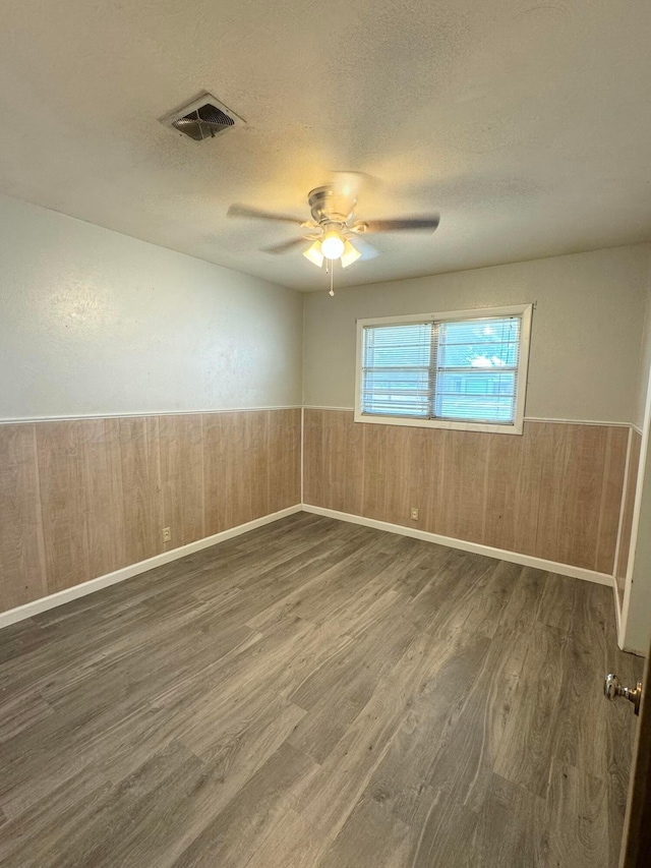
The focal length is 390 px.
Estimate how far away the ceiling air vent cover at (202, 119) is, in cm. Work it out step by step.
Opposite edges: (158, 120), (245, 123)
Physical span ≈ 33.5 cm
Apparent span = √((245 - 158)² + (123 - 120)²) = 87 px
Depth = focal length · physical span / apparent span = 390 · 33.5 / 87 = 150.2 cm
